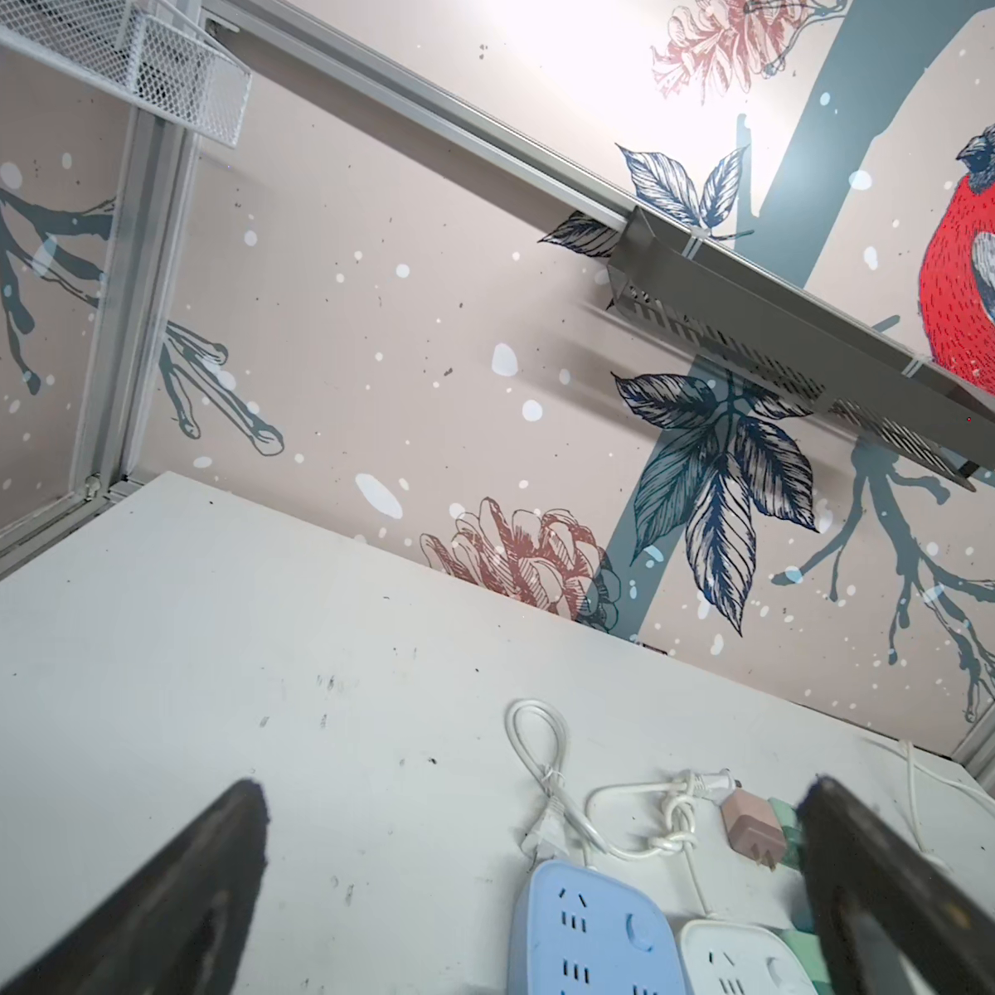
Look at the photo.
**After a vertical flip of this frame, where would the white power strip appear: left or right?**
Right

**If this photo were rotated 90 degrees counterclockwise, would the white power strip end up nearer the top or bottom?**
Top

